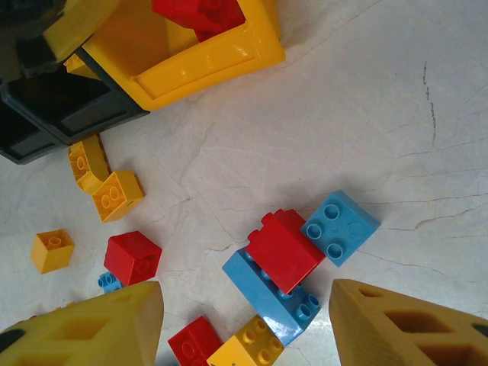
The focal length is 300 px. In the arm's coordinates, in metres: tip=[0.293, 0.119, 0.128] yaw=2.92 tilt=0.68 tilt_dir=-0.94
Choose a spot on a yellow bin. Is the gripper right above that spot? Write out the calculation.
Yellow bin: at (206, 67)
Where the gripper would land: (331, 238)
Error right in the picture ≈ -0.075 m
Error up in the picture ≈ 0.108 m
Picture right, in the arm's axes = (cos(yaw), sin(yaw)) = (cos(2.92), sin(2.92)) = (-0.976, 0.220)
Picture up, in the arm's axes = (-sin(yaw), cos(yaw)) = (-0.220, -0.976)
Move = error right * picture right + error up * picture up = -0.075 * (-0.976, 0.220) + 0.108 * (-0.220, -0.976) = (0.049, -0.122) m
Goal = tip + move = (0.293, 0.119) + (0.049, -0.122) = (0.342, -0.003) m
Length of the move = sqrt(0.049^2 + (-0.122)^2) = 0.131 m
Lined up (within 0.02 m)? 0.131 >= 0.02, so no
